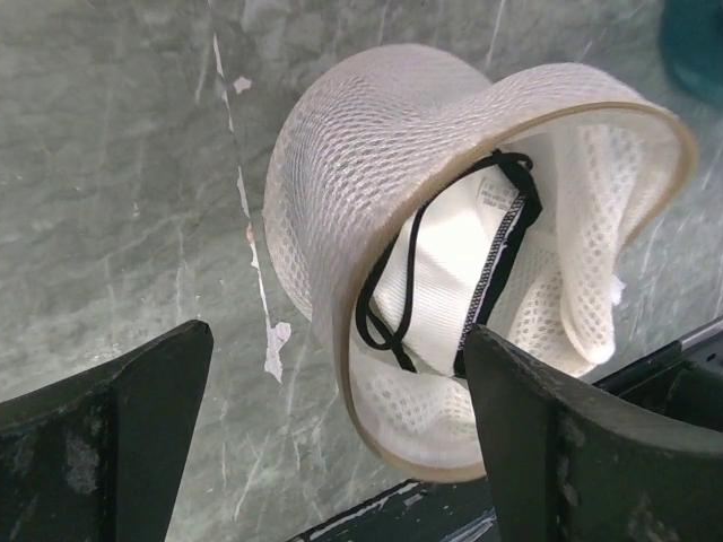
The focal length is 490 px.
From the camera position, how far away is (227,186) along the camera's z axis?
0.758 ft

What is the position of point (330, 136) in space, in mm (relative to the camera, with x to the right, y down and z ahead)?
(-10, -45, 162)

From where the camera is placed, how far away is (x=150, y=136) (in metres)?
0.211

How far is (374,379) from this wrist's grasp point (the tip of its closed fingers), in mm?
28

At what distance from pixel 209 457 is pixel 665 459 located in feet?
0.796

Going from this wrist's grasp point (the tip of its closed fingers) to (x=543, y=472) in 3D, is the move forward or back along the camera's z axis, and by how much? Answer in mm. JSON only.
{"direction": "back", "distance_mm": 63}

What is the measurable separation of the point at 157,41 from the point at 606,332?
0.231m

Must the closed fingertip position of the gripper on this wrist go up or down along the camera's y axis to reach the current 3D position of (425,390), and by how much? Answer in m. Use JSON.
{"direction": "down", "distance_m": 0.027}

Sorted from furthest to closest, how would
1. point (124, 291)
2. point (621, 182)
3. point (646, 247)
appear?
point (646, 247) > point (124, 291) > point (621, 182)

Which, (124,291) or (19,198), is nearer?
(19,198)

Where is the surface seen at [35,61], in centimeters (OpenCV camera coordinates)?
(-12.6, -8.1, 18.6)

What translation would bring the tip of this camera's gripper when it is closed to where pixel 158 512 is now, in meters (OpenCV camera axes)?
(-0.039, 0.037, -0.039)

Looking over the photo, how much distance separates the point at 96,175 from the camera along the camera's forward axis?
20.3 centimetres

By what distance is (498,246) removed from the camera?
0.276 metres

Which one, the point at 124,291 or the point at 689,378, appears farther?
the point at 689,378

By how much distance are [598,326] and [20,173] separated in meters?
0.249

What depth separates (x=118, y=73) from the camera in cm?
20.0

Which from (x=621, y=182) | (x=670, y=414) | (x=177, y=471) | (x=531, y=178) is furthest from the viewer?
(x=670, y=414)

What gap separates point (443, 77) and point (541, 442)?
182 millimetres

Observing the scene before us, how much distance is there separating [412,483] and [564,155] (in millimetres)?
235

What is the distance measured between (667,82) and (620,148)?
28.0 centimetres

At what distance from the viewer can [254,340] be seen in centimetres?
25.3

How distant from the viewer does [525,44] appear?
0.993 ft

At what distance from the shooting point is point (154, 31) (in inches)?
8.00

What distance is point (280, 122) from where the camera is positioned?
237mm

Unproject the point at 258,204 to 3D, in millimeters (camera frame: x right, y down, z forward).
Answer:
(-51, -33, 240)

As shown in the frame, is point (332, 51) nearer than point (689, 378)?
Yes
